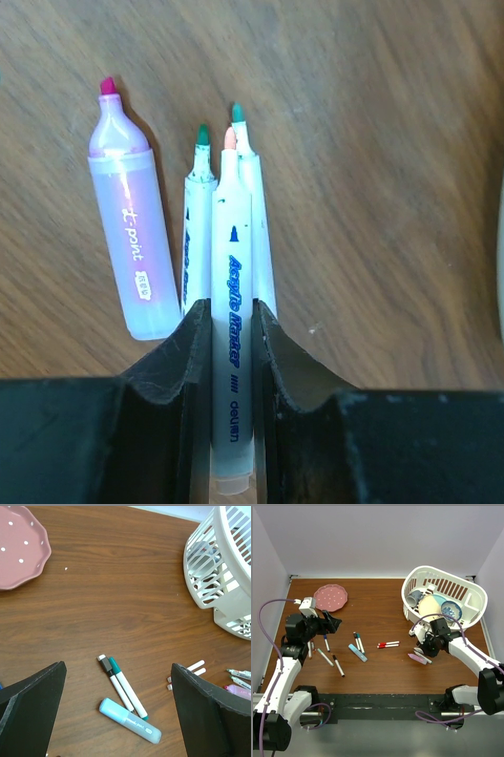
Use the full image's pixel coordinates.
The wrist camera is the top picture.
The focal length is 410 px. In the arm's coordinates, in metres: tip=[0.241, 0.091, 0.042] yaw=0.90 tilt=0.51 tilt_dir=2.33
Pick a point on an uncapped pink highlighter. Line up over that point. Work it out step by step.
Uncapped pink highlighter: at (131, 236)
Where the gripper would land: (232, 308)
Error right in the image: about -0.037 m
Error up in the image: about 0.022 m
Image right, in the arm's axes = (cos(yaw), sin(yaw)) = (cos(0.90), sin(0.90)) = (0.622, 0.783)
Image up, in the arm's axes = (-sin(yaw), cos(yaw)) = (-0.783, 0.622)
Move = error right * image right + error up * image up = -0.037 * (0.622, 0.783) + 0.022 * (-0.783, 0.622) = (-0.040, -0.015) m
New position = tip + move = (0.241, 0.091) + (-0.040, -0.015) = (0.201, 0.076) m
Distance to move = sqrt((-0.040)^2 + (-0.015)^2) = 0.043 m
Lined up to begin with (within 0.02 m)? 0.043 >= 0.02, so no
